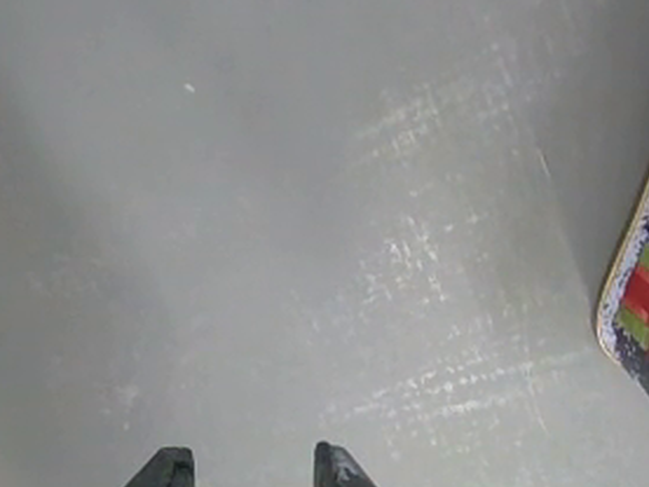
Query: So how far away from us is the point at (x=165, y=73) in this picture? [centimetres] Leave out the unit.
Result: 19.8
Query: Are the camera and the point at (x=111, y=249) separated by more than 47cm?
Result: no
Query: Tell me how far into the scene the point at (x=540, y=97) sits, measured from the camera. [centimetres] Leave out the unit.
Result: 20.3
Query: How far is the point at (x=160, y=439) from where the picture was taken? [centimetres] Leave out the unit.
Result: 22.1
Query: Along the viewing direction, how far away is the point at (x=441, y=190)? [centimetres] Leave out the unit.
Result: 20.8
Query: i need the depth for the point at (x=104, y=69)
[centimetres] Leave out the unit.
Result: 19.7
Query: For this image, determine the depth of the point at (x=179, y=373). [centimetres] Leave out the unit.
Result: 21.6
